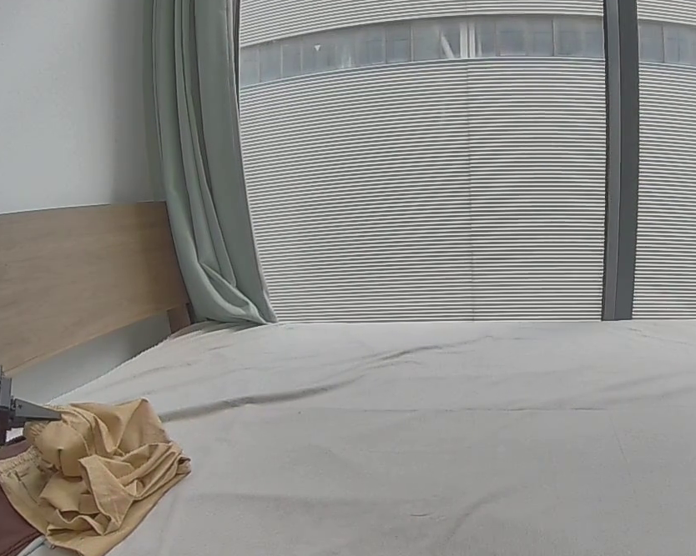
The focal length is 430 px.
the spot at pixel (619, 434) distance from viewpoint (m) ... 0.567
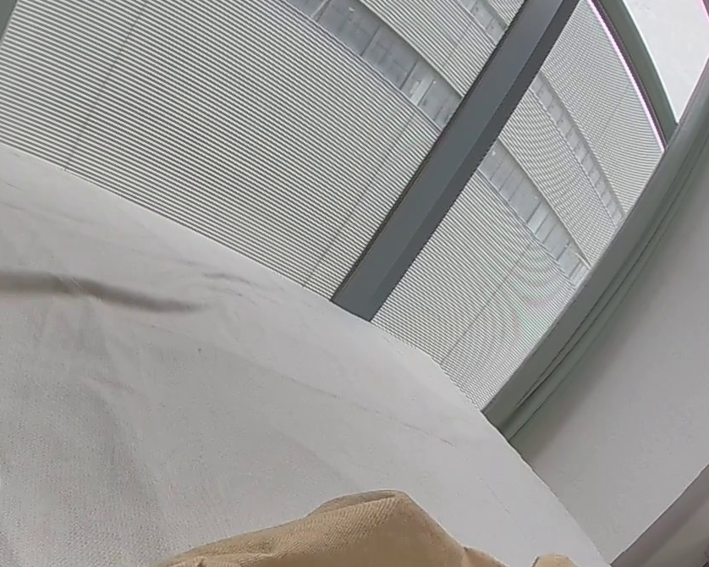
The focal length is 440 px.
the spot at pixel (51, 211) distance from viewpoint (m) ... 0.567
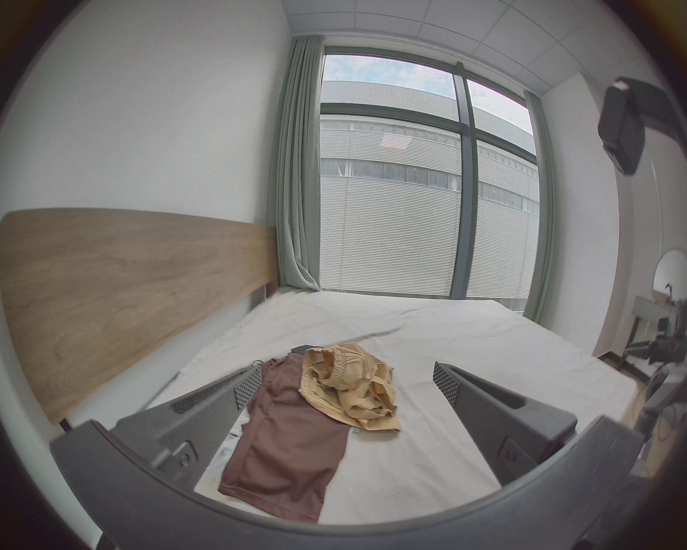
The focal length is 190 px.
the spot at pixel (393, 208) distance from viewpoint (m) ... 1.468
